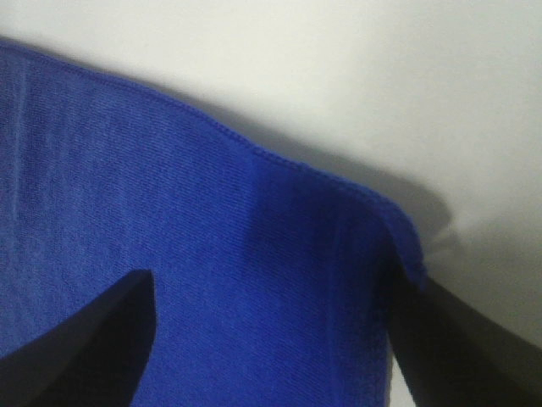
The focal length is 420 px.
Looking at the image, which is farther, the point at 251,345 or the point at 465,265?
the point at 251,345

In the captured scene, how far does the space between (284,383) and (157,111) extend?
10.4 centimetres

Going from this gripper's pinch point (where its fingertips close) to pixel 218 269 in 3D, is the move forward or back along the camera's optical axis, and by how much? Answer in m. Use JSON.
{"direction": "forward", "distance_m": 0.030}

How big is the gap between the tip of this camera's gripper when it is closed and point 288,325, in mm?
24

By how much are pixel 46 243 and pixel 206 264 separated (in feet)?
0.313

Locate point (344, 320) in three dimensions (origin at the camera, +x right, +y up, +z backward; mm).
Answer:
(22, -40, -128)

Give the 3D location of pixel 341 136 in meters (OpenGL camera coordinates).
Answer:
(0.021, 0.015, -0.125)

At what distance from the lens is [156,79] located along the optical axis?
157mm

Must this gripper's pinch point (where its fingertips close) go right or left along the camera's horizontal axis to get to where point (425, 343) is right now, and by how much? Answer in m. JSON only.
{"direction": "right", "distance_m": 0.035}

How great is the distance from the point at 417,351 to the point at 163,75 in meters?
0.121

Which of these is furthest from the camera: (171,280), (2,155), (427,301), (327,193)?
(2,155)

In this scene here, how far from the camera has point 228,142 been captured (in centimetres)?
14.0

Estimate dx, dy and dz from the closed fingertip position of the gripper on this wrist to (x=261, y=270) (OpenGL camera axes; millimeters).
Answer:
(-3, 4, -21)

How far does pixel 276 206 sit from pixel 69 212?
105 millimetres

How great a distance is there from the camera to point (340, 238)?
125 millimetres

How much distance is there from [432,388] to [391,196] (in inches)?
1.95

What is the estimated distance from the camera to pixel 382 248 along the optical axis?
119 mm

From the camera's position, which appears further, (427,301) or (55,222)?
(55,222)

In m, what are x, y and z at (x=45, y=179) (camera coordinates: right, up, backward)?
(-0.102, 0.004, -0.194)

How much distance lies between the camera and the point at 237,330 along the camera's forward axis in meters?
0.150

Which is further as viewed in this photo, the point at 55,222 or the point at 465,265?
the point at 55,222

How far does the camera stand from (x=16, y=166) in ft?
0.669

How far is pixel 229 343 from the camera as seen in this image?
0.154m

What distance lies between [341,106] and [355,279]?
5.1cm

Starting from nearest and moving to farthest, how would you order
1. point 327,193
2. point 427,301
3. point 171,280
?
point 427,301, point 327,193, point 171,280

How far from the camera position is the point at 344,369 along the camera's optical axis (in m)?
0.131

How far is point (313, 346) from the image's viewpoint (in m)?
0.136
